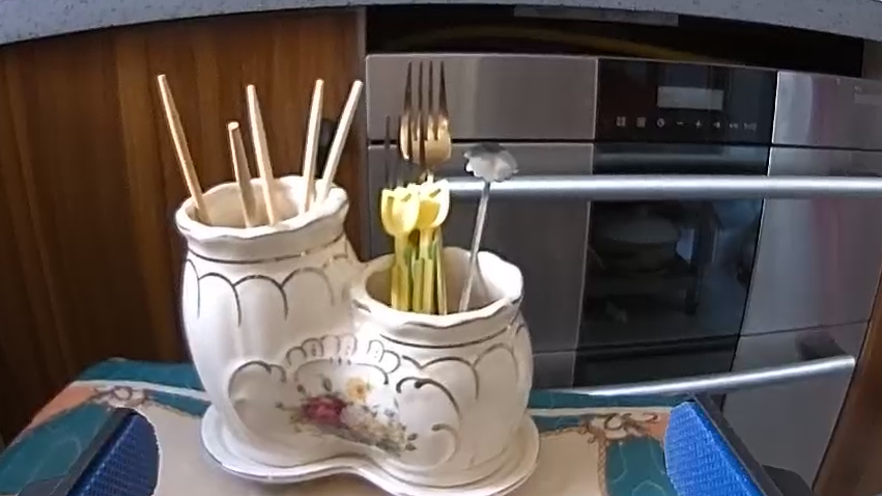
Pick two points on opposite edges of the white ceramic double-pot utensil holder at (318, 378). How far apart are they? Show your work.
Actual span ≈ 16.0 cm
Opposite edges: (191, 353), (526, 331)
Span in the image = √((526 − 191)² + (353 − 331)²) = 336 px
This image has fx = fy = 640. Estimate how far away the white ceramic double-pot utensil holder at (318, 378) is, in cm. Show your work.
Distance = focal length × actual span ÷ span in the image = 640 × 16.0 ÷ 336 = 30.5 cm
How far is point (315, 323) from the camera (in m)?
0.283
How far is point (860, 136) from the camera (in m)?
0.554
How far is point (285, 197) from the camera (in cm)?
33.5
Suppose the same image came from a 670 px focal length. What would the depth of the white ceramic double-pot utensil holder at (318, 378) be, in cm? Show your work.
Distance = focal length × actual span ÷ span in the image = 670 × 16.0 ÷ 336 = 31.9 cm
